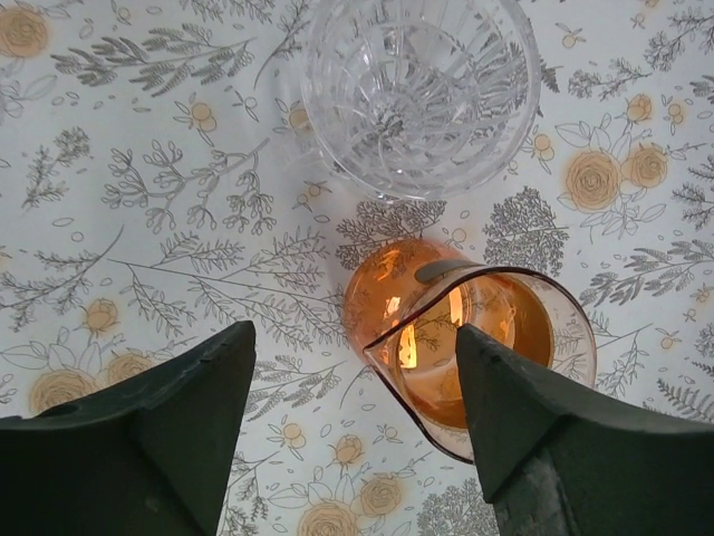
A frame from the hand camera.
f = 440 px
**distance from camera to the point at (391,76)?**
About 0.266 metres.

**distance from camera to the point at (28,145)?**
About 0.245 metres.

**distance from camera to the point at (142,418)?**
About 0.068 metres.

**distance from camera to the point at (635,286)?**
About 0.297 metres.

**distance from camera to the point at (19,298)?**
About 0.251 metres.

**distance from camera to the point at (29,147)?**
About 0.245 metres.

